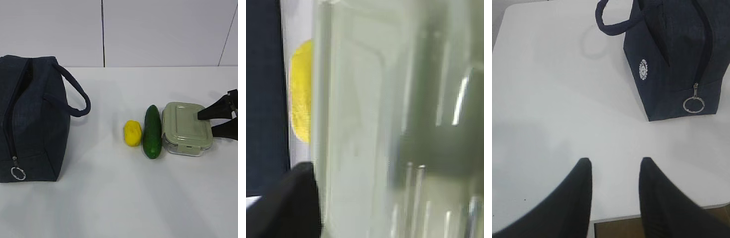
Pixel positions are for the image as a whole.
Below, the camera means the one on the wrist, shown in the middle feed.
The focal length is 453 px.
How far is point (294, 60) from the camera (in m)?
0.25
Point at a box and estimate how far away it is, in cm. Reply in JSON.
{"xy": [412, 131], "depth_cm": 9.7}
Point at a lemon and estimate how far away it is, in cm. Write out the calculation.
Location: (301, 101)
Edges: (299, 139), (301, 43)
Size in pixels = √((301 - 299)² + (139 - 43)²) = 96 px
Actual size ≈ 5.6 cm
Distance from the camera = focal length × actual size / size in pixels = 453 × 5.6 / 96 = 26.4 cm
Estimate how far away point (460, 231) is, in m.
0.10
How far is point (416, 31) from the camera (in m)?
0.09
